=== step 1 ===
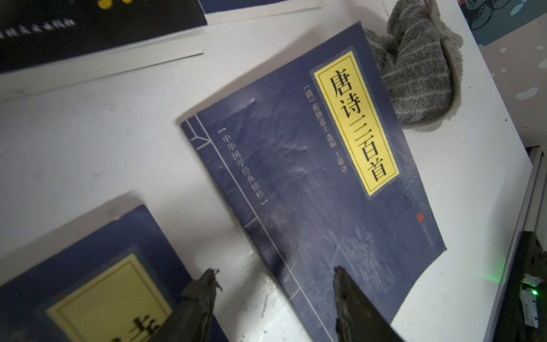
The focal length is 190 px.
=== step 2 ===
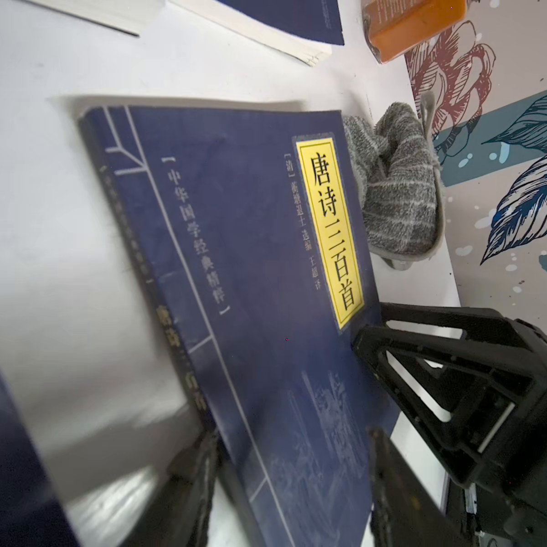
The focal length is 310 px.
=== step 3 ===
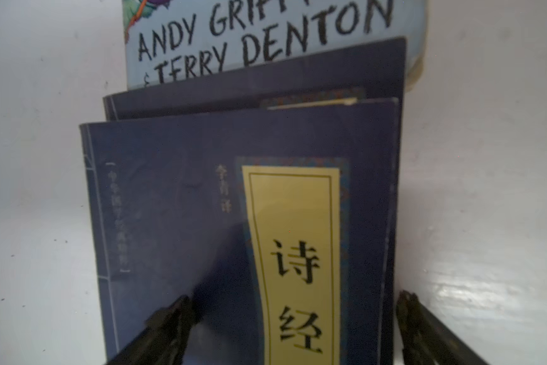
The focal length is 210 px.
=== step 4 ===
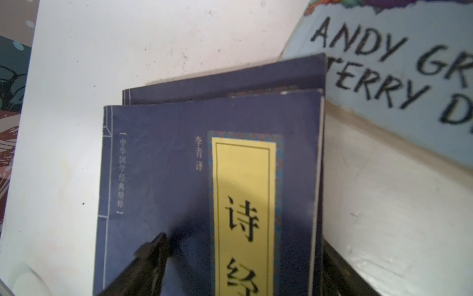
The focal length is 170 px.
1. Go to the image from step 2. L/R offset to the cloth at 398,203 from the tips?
right: 7.4 cm
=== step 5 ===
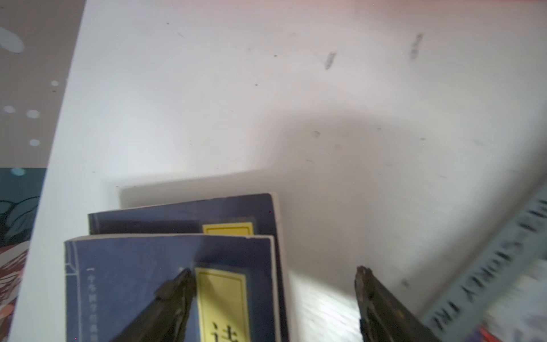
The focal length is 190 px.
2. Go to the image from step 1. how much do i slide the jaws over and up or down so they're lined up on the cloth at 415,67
right: 12.1 cm; up: 8.7 cm
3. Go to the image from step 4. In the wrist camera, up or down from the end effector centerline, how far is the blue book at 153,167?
up: 3.0 cm
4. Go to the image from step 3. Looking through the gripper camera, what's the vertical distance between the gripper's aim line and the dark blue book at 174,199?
up: 4.1 cm
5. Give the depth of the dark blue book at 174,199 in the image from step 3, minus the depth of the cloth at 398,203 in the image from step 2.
-11.6 cm
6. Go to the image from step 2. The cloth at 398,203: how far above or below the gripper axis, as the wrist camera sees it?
up: 3.2 cm
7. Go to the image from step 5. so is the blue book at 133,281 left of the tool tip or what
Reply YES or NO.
YES
